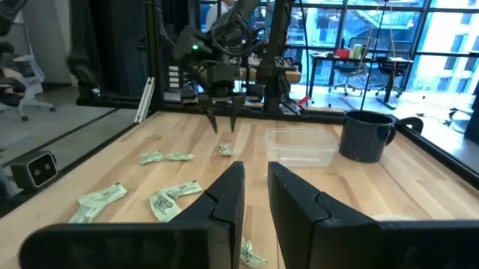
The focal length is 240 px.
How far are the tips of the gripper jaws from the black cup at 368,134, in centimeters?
44.9
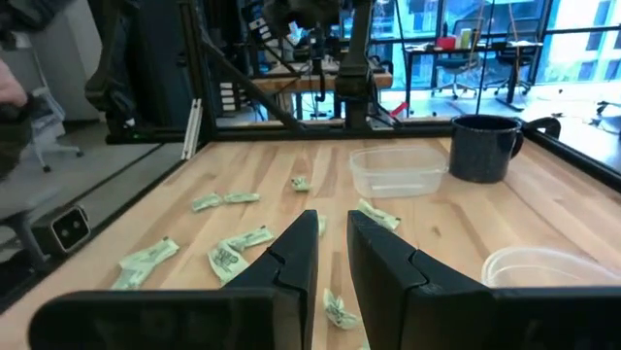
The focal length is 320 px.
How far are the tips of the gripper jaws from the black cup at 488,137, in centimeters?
44.3
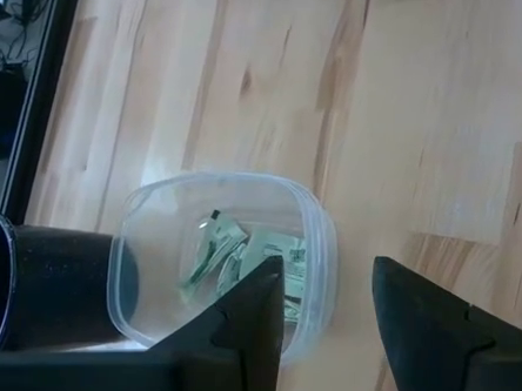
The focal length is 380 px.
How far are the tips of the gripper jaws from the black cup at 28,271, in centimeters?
20.6
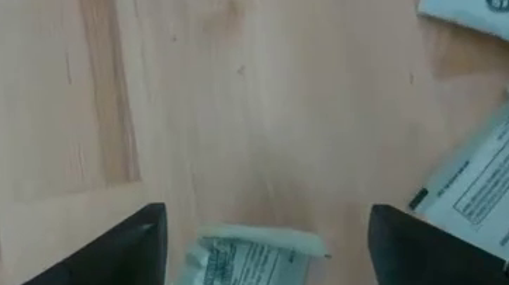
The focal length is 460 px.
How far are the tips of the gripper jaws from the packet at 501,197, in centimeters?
6.3
